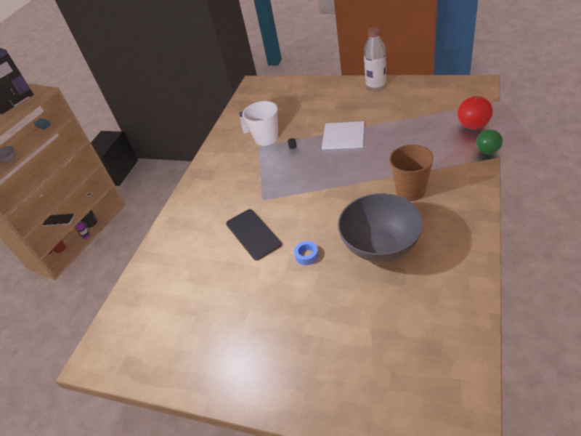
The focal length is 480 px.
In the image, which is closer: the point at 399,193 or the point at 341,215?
the point at 341,215

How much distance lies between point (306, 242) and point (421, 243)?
234 mm

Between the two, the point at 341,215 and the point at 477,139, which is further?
the point at 477,139

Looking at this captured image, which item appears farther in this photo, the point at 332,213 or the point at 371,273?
the point at 332,213

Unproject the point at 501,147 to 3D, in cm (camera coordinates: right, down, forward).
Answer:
(49.3, -16.4, 112.9)

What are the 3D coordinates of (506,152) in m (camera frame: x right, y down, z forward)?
(0.499, -0.150, 1.114)

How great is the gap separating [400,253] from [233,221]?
15.54 inches

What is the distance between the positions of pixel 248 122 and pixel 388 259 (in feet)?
1.788

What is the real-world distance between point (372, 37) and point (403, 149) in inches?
15.82

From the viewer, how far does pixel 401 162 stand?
1.064 m

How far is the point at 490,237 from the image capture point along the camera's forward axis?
37.64 inches

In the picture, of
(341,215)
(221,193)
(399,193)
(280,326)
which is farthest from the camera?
(221,193)

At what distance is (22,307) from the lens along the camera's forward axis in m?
2.263

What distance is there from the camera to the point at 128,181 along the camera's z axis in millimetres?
2800

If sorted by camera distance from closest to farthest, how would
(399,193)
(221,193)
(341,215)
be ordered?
1. (341,215)
2. (399,193)
3. (221,193)

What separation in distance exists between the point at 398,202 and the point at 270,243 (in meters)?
0.281

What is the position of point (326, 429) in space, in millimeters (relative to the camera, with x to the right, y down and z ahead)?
(56, 330, 752)

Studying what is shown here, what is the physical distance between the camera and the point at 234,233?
1.070 metres

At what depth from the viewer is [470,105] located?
114.5cm

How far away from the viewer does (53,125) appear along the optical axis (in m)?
2.207

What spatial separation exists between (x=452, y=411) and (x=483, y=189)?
50.3 cm

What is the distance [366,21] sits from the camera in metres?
2.499

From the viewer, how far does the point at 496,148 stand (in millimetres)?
1087
